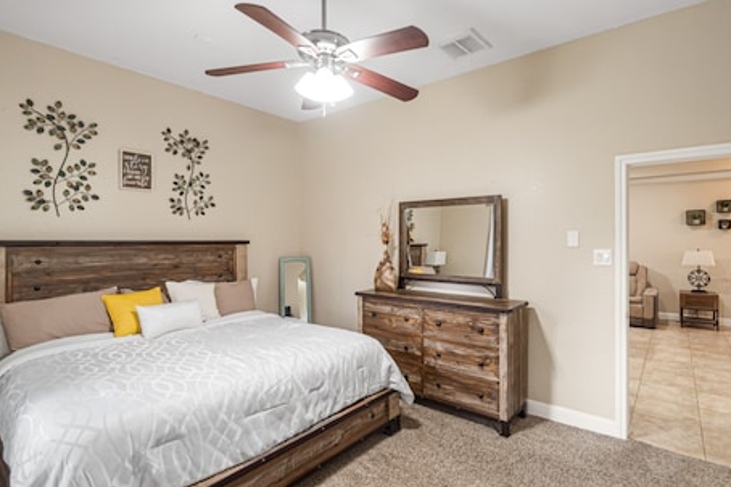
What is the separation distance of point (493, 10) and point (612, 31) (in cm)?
99

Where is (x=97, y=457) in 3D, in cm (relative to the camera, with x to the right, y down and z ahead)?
(-105, 84, 160)

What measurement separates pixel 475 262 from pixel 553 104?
4.78ft

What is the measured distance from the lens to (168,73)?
3.84 meters

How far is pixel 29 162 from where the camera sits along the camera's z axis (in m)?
3.23

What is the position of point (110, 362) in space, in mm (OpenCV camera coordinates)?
(-1465, 686, 2357)

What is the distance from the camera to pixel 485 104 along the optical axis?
11.9 ft

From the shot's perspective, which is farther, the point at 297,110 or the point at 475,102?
the point at 297,110

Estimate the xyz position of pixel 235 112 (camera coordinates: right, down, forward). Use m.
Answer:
(-1.44, -1.46, 4.60)

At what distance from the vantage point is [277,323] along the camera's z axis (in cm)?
343

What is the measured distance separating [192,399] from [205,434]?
0.18 meters

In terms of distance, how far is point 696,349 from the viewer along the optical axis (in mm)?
5218

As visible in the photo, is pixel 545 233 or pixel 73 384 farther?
pixel 545 233

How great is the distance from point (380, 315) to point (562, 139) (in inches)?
84.7

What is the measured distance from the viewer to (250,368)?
7.40 ft

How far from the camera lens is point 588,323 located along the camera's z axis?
3.07 m

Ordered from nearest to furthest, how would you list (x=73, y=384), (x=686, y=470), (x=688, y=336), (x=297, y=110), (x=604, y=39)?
(x=73, y=384)
(x=686, y=470)
(x=604, y=39)
(x=297, y=110)
(x=688, y=336)

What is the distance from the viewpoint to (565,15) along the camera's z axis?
2.80 metres

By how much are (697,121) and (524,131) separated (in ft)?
3.84

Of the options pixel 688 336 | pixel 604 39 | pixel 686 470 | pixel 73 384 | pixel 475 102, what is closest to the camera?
pixel 73 384

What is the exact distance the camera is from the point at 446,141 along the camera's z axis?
3.90m

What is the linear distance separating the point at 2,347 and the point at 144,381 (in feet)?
5.01

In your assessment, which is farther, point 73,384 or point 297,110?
point 297,110
